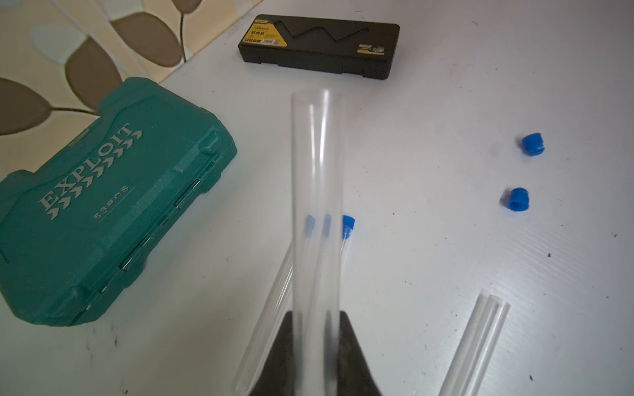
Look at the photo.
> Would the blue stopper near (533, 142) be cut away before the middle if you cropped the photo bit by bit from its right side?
yes
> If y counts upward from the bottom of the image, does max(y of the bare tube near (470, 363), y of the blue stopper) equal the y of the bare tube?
no
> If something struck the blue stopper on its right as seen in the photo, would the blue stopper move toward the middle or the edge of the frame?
the middle
